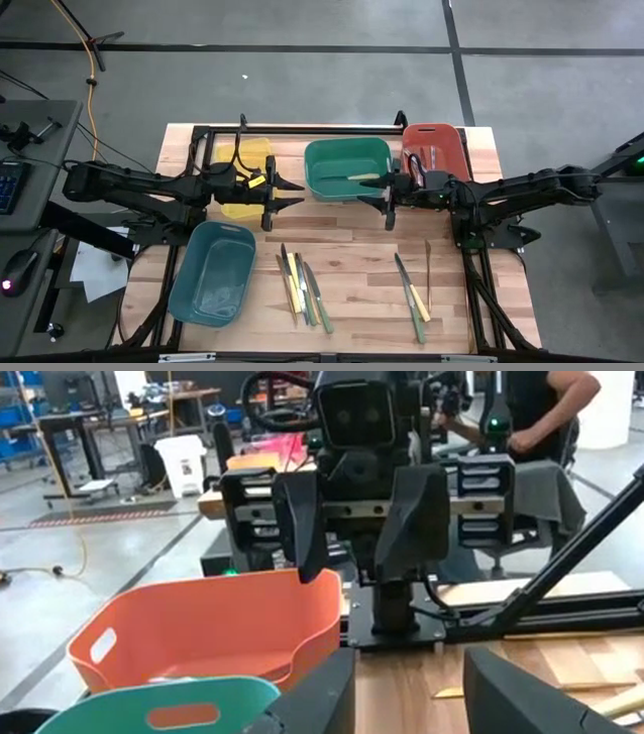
Estimate the extra distance from the camera to the spot at pixel (16, 460) compared with the spot at pixel (21, 567). In metres, please. Digits only.
1.86
How far back from the lens is the spot at pixel (46, 599) in metres? Digits only.
3.34
What is the true 3D distance from the spot at pixel (46, 599) to the spot at pixel (381, 419) in metres? Digits only.
3.54
Please tell me the depth of the spot at pixel (188, 649) as seen from the camera. In metres, please. Digits only.
0.67
is the spot at pixel (115, 550) closer than 8 meters to the camera
True or false?
true
Estimate depth: the spot at pixel (376, 649). In metres, please. Digits only.
0.64
